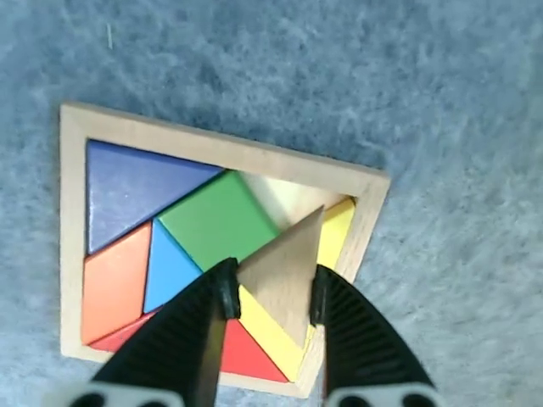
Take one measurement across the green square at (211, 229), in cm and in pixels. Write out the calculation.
Physical size: about 3.5 cm
Opposite edges: (184, 248), (255, 199)
Apparent size = sqrt((255 - 184)^2 + (248 - 199)^2) = 86 px
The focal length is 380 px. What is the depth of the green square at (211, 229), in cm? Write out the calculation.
Depth = focal length * physical size / apparent size = 380 * 3.5 / 86 = 15.5 cm
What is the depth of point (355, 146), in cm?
14.4
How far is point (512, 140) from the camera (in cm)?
14.4
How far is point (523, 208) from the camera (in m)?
0.156
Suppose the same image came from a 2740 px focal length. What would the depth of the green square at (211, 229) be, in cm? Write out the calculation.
Depth = focal length * physical size / apparent size = 2740 * 3.5 / 86 = 111.5 cm
